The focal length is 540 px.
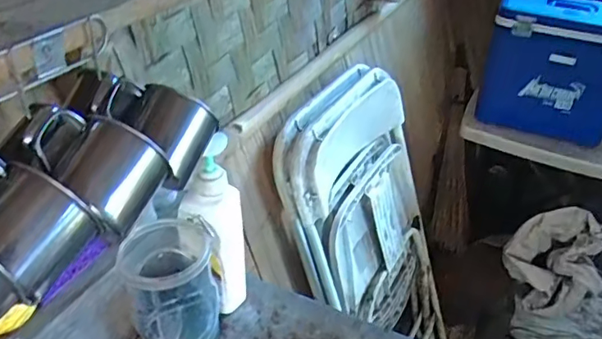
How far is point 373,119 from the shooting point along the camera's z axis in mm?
1207

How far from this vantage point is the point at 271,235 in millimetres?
973

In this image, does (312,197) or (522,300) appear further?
(522,300)

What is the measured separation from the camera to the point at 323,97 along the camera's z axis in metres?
1.044

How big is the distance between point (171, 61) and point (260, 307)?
0.363 meters

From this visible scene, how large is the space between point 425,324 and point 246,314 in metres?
0.976

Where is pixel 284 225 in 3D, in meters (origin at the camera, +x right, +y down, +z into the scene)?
(-0.031, 0.103, 1.000)

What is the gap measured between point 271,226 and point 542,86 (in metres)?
0.900

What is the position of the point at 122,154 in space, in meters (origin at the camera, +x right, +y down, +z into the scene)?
(-0.123, -0.010, 0.376)

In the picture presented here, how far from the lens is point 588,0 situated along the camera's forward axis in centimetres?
146.8

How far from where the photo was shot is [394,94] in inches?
45.98

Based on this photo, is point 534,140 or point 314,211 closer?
point 314,211

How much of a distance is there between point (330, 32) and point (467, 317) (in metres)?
0.913

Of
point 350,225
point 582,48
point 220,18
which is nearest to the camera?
point 220,18

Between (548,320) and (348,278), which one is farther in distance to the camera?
(548,320)

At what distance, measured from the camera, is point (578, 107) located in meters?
1.469

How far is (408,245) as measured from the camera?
128.4cm

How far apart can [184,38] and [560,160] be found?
3.730 feet

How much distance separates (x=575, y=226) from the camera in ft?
4.962

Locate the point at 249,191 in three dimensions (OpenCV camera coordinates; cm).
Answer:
(-8.8, 3.8, 93.3)

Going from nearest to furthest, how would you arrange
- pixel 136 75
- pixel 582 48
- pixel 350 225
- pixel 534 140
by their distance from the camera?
pixel 136 75 < pixel 350 225 < pixel 582 48 < pixel 534 140

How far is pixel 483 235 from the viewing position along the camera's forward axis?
1.844 metres

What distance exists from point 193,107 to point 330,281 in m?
0.689
